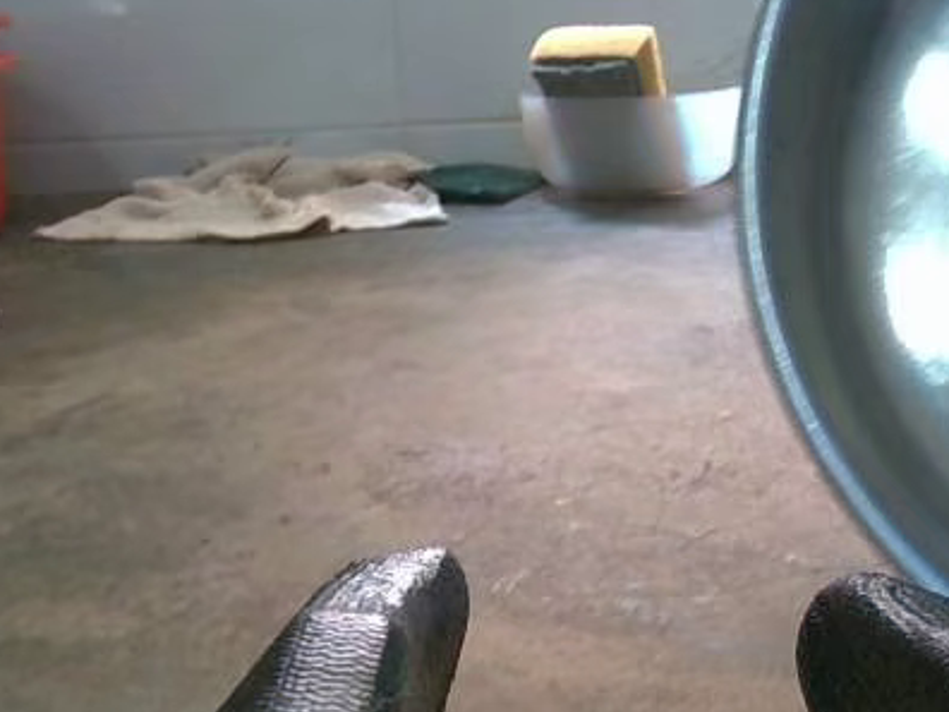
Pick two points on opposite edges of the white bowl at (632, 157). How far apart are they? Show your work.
Real size ≈ 5.2 cm
Opposite edges: (631, 99), (633, 195)
Size in pixels = √((633 - 631)² + (195 - 99)²) = 96 px
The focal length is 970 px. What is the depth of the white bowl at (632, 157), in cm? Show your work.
Depth = focal length · real size / size in pixels = 970 · 5.2 / 96 = 52.5 cm
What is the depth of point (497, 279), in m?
0.42
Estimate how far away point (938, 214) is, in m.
0.17
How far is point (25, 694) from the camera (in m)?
0.17
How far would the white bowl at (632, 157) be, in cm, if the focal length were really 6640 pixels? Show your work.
Depth = focal length · real size / size in pixels = 6640 · 5.2 / 96 = 359.7 cm
